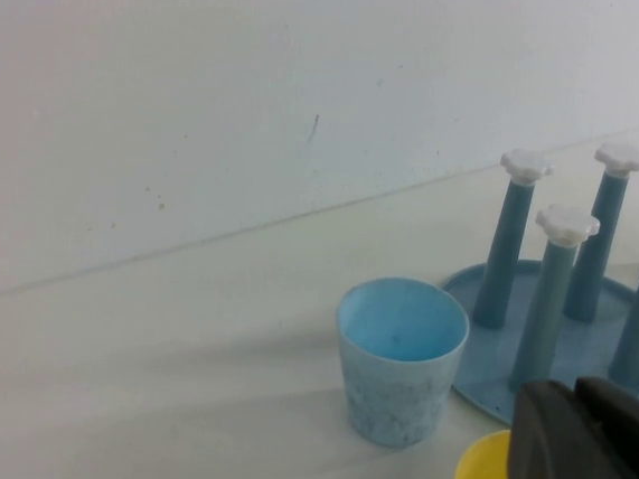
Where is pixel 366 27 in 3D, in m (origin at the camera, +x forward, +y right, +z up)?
(0.592, 0.040, 0.183)

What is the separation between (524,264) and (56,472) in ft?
1.340

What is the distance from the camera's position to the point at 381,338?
0.457m

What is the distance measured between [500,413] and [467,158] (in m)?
0.349

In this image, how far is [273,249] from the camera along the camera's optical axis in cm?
61.8

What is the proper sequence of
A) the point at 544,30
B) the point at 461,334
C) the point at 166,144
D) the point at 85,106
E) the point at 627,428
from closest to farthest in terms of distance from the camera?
the point at 627,428
the point at 461,334
the point at 85,106
the point at 166,144
the point at 544,30

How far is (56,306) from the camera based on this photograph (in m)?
0.542

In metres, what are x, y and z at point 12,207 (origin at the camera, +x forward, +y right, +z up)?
(0.518, -0.236, 0.025)

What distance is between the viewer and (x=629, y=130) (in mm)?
847

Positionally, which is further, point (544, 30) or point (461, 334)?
point (544, 30)

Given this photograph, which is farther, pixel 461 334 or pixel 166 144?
pixel 166 144

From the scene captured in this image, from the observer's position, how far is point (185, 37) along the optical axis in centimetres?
51.7

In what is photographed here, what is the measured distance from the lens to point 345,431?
0.448 metres

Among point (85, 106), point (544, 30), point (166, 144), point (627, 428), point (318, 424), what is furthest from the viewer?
point (544, 30)

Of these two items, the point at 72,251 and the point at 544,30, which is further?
the point at 544,30

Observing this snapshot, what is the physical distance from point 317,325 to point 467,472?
0.225m

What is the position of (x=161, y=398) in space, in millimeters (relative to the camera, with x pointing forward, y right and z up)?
(466, -110, -111)

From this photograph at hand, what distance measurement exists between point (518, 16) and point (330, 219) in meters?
0.266

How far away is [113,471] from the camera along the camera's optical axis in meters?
0.417

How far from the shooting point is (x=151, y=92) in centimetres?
52.6

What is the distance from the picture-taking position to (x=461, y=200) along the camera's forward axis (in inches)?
27.73

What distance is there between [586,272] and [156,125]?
1.153 feet

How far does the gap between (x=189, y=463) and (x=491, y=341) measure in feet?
0.803
